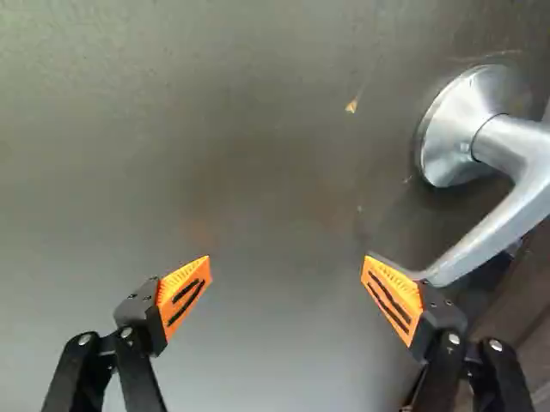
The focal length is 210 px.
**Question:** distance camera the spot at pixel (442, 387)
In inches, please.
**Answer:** 3.2 in.

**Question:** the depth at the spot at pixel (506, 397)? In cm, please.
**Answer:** 7.4 cm.

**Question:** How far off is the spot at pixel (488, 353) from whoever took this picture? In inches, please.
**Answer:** 3.7 in.

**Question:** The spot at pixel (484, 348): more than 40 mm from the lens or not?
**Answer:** Yep.

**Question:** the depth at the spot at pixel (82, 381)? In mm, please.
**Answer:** 84 mm.

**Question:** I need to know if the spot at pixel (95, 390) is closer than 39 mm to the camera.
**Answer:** Nope.

